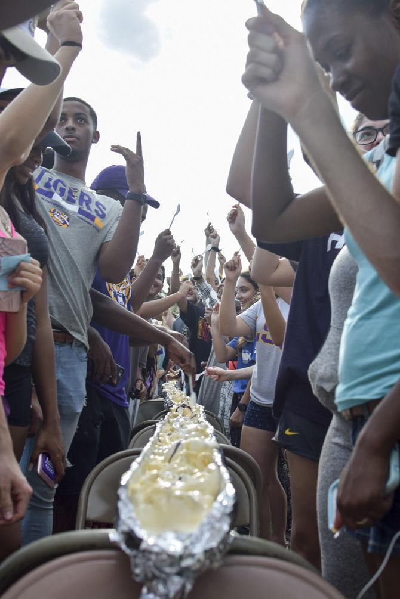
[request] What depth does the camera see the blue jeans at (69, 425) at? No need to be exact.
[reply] 221 centimetres
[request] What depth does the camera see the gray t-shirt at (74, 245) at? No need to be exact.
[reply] 236 centimetres
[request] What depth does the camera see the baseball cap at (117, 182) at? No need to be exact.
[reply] 299 centimetres
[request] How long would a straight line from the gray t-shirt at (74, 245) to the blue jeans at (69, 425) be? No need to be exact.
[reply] 59 centimetres
